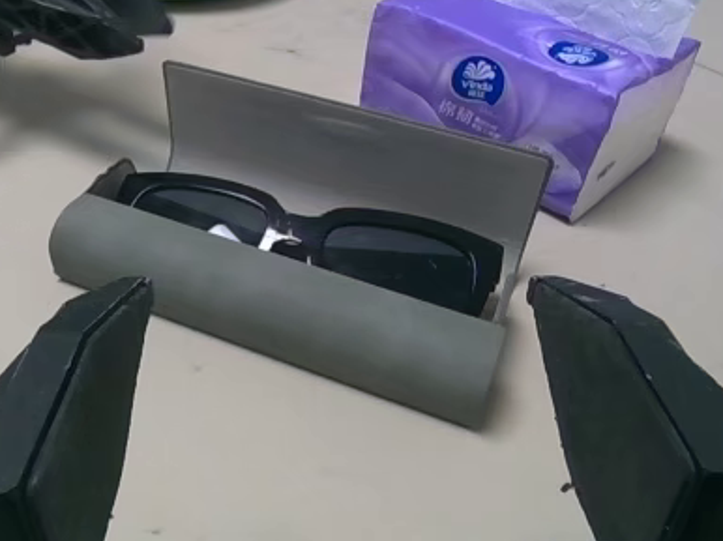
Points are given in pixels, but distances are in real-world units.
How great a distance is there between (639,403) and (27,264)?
0.229 m

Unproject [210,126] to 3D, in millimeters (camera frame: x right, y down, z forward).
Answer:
(-64, -61, 309)

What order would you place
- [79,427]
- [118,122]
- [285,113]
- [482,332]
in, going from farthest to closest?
1. [118,122]
2. [285,113]
3. [482,332]
4. [79,427]

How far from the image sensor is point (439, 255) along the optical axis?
262mm

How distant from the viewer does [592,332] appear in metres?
0.110

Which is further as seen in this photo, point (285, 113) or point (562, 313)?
point (285, 113)

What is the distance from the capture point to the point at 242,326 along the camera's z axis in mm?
243

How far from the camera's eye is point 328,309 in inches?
9.24

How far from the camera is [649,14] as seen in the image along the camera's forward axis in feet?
1.064

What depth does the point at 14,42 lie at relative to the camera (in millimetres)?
311

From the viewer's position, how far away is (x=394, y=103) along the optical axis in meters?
0.362

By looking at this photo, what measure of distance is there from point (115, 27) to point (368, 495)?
20.7 cm

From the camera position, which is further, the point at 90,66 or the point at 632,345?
the point at 90,66

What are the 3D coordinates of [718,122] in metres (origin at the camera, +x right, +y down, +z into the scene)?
(0.199, -0.084, 0.442)

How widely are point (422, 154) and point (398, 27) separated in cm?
9.1

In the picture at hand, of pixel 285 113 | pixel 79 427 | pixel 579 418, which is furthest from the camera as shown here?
pixel 285 113

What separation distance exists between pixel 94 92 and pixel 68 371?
0.320 meters

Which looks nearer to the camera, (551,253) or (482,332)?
(482,332)

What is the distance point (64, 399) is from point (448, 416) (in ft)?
0.537

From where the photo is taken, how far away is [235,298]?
0.241 m

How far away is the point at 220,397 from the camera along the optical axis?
22.9 cm

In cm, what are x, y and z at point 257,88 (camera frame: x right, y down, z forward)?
(-4.1, -7.3, 29.2)

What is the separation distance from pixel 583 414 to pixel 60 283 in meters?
0.202
